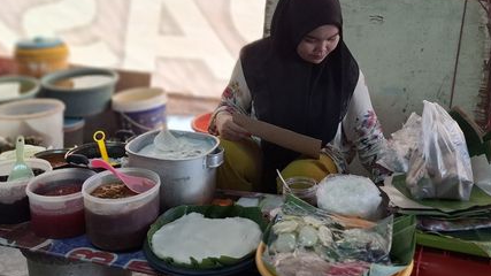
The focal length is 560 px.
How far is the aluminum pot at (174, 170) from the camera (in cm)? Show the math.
Opposite edges: (126, 159), (223, 159)
Actual size across the line of sight ≈ 33.3 cm
Apparent size = 223 − 126 = 97 px
Distance from the camera = focal length × actual size ÷ apparent size = 560 × 33.3 ÷ 97 = 192.2 cm
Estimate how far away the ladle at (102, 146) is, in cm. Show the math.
Opposite edges: (100, 130), (105, 162)
Actual size across the line of sight ≈ 11.7 cm
Apparent size = √((105 − 100)² + (162 − 130)²) = 32 px
Distance from the camera = focal length × actual size ÷ apparent size = 560 × 11.7 ÷ 32 = 204.8 cm
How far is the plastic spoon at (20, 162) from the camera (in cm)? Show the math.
Opposite edges: (22, 136), (12, 181)
Actual size across the line of sight ≈ 16.6 cm
Apparent size = √((22 − 12)² + (181 − 136)²) = 46 px
Distance from the camera = focal length × actual size ÷ apparent size = 560 × 16.6 ÷ 46 = 202.1 cm
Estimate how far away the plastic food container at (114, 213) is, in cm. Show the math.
Opposite edges: (121, 167), (121, 252)
Actual size across the line of sight ≈ 26.2 cm
Apparent size = 252 − 167 = 85 px
Distance from the camera = focal length × actual size ÷ apparent size = 560 × 26.2 ÷ 85 = 172.6 cm
